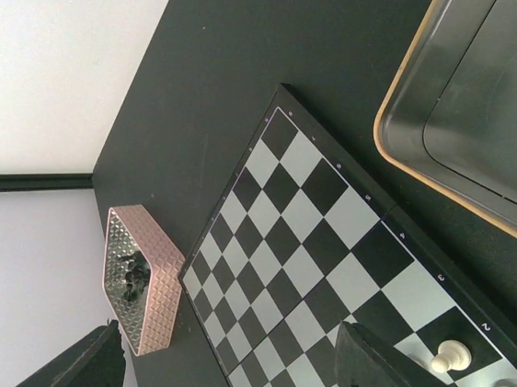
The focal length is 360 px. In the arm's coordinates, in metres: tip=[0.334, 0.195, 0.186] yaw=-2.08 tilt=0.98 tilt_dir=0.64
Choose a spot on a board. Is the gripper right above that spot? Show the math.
Board: pixel (305, 249)
Going straight down, the gripper lands at: (486, 258)
Offset right in the image ≈ -0.116 m
Offset up in the image ≈ -0.011 m, after correcting for the viewing angle (in raw pixels, the point is above the landing spot)
Image right, in the arm's axes = (cos(yaw), sin(yaw)) = (cos(-2.08), sin(-2.08)) = (-0.487, -0.873)
Image up, in the arm's axes = (-sin(yaw), cos(yaw)) = (0.873, -0.487)
Move = offset right × image right + offset up × image up = -0.116 × (-0.487, -0.873) + (-0.011) × (0.873, -0.487) = (0.047, 0.107) m
New position = tip + move = (0.334, 0.195) + (0.047, 0.107) = (0.381, 0.302) m
Length of the move = √(0.047² + 0.107²) = 0.117 m
Lined up (within 0.02 m)? 0.117 ≥ 0.02, so no
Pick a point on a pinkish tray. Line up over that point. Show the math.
Pinkish tray: pixel (145, 318)
Going straight down, the gripper lands at: (486, 258)
Offset right in the image ≈ -0.368 m
Offset up in the image ≈ -0.140 m
Image right, in the arm's axes = (cos(yaw), sin(yaw)) = (cos(-2.08), sin(-2.08)) = (-0.487, -0.873)
Image up, in the arm's axes = (-sin(yaw), cos(yaw)) = (0.873, -0.487)
Move = offset right × image right + offset up × image up = -0.368 × (-0.487, -0.873) + (-0.140) × (0.873, -0.487) = (0.057, 0.389) m
New position = tip + move = (0.334, 0.195) + (0.057, 0.389) = (0.391, 0.584) m
Length of the move = √(0.057² + 0.389²) = 0.393 m
Lined up before the move (within 0.02 m)? 0.393 ≥ 0.02, so no
